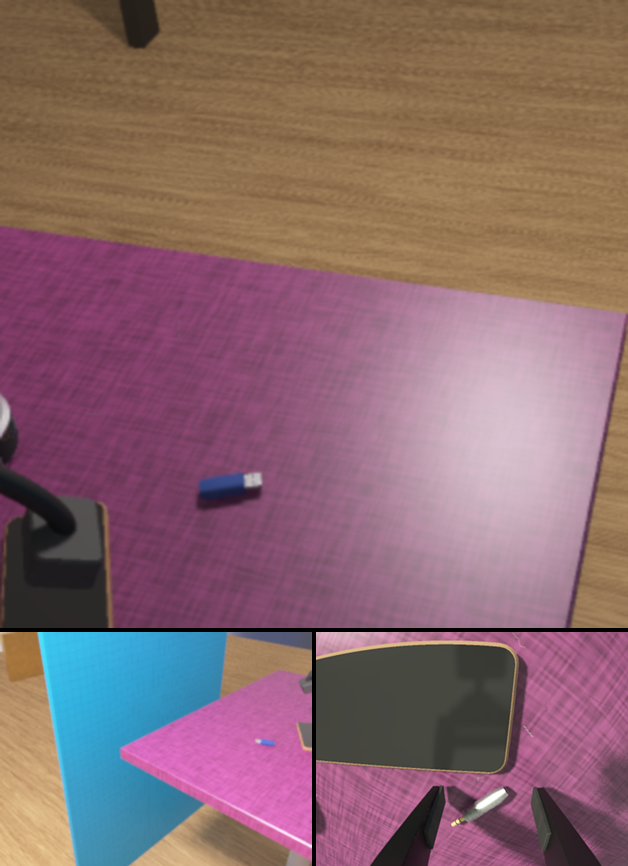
Which is at less depth: the phone at column 409, row 705 or the plug at column 483, row 805? Answer in a sentence.

Of the phone at column 409, row 705 and the plug at column 483, row 805, the shallower in depth is the phone.

depth of the point at column 621, row 842
Answer in a sentence.

The distance between the lens and the point at column 621, row 842 is 15.4cm.

Compared to the point at column 572, row 677, how much farther from the lens is the point at column 486, row 790? Answer in a sentence.

Measured from the camera, the point at column 486, row 790 sits behind the point at column 572, row 677 by 3.2cm.

Identify the one closer to the camera: the point at column 594, row 851 or the point at column 571, row 791. Answer in a sentence.

Out of the point at column 594, row 851 and the point at column 571, row 791, closest to the camera is the point at column 571, row 791.

Estimate depth: the point at column 499, row 757. Answer in a sentence.

Seen from the camera, the point at column 499, row 757 lies at a depth of 11.1cm.

